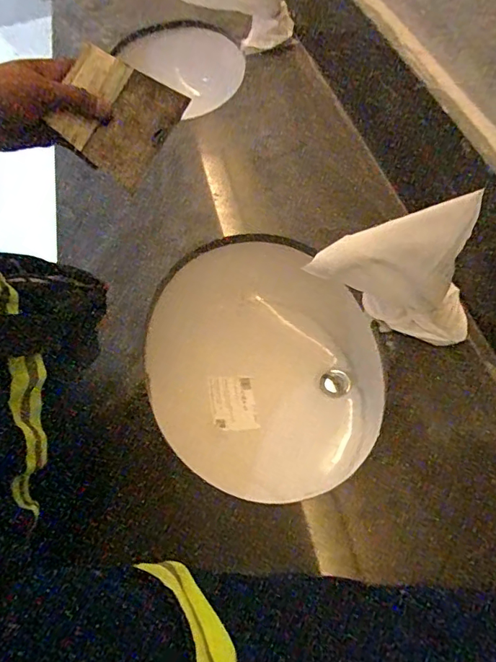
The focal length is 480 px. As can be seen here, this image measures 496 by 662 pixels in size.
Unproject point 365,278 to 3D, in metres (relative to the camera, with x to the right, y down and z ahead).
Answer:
(0.137, -0.061, 0.563)

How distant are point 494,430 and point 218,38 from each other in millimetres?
1073

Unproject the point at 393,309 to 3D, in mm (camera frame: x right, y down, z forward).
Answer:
(203, -30, 669)

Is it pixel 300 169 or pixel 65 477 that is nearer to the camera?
pixel 65 477

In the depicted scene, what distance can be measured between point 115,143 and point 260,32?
0.818 metres

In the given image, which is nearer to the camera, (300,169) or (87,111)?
(87,111)

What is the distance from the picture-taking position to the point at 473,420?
59.9 centimetres

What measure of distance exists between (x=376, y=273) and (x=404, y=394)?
7.23 inches

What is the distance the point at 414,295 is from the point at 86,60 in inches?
17.15

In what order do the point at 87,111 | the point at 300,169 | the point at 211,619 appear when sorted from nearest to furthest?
1. the point at 211,619
2. the point at 87,111
3. the point at 300,169

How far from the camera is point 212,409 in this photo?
797 millimetres

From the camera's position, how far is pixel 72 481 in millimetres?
400

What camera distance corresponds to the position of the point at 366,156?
2.991 ft

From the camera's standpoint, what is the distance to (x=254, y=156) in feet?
3.189

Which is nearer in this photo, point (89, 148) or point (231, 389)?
point (89, 148)

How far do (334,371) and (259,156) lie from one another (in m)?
0.458

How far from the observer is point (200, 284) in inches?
33.93

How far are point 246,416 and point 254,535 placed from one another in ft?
0.999

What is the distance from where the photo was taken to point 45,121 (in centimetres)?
42.0

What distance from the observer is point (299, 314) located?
2.808 ft

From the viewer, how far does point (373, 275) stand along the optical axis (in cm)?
55.5

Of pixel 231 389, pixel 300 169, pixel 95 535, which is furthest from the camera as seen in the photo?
pixel 300 169

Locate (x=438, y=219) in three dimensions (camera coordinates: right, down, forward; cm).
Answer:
(21.3, -12.4, 53.7)
